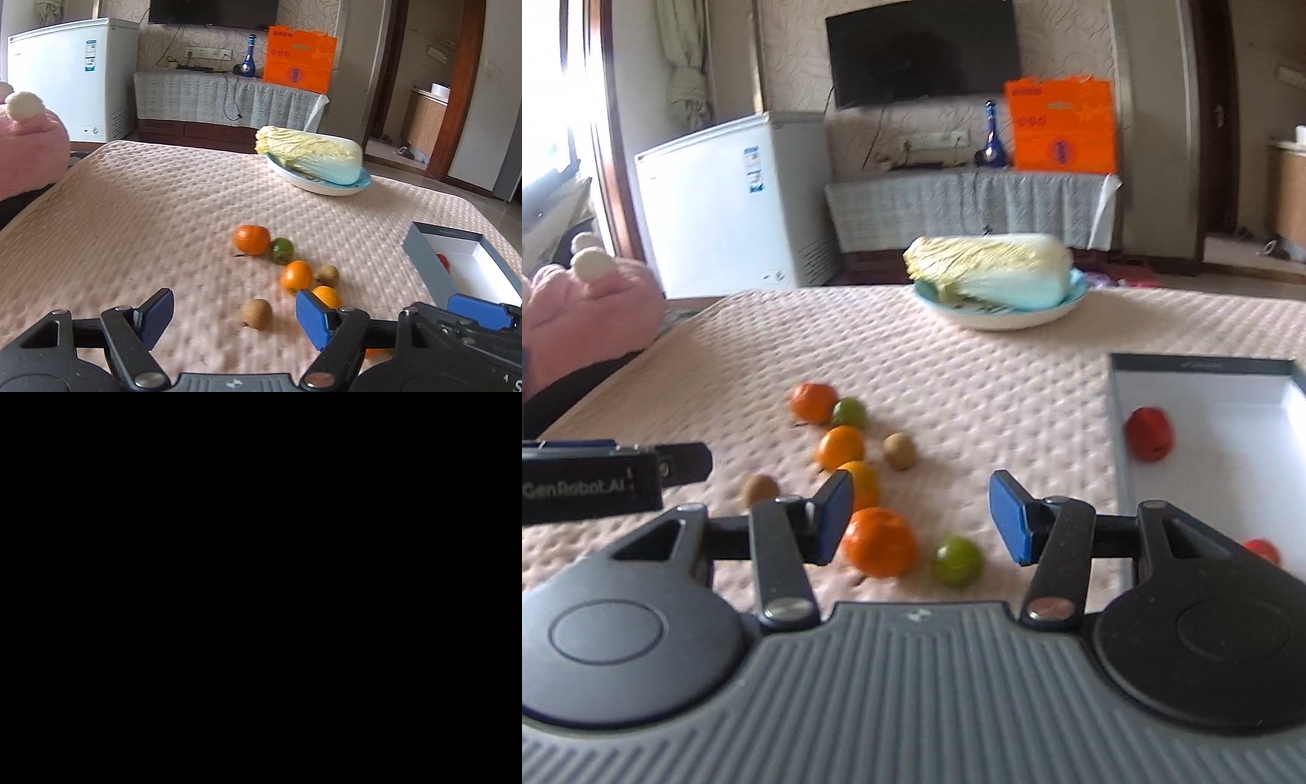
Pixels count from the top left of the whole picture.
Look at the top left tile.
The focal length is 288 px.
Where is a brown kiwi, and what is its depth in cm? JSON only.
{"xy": [256, 314], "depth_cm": 22.5}
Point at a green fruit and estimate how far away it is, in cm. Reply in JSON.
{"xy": [281, 250], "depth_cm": 29.8}
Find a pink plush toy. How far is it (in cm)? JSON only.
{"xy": [1, 148], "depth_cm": 26.7}
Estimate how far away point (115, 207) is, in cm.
35.5
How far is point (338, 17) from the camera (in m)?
1.570
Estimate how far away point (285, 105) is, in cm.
162.6
